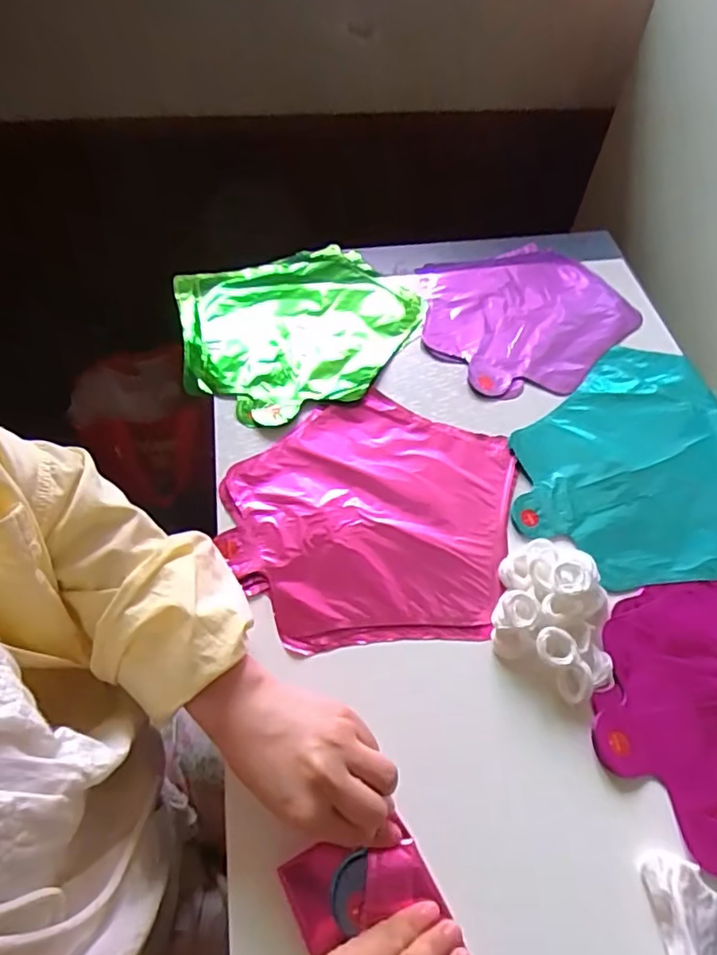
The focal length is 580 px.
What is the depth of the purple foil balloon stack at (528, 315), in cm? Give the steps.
Opposite edges: (423, 324), (641, 324)
Physical size ~ 23.5 cm
Size in pixels = 641 - 423 = 218 px
Distance from the camera = focal length * physical size / size in pixels = 580 * 23.5 / 218 = 62.5 cm
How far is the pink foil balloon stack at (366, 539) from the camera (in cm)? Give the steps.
Opposite edges: (219, 489), (514, 489)
Physical size ~ 25.2 cm
Size in pixels = 514 - 219 = 295 px
Distance from the camera = focal length * physical size / size in pixels = 580 * 25.2 / 295 = 49.5 cm
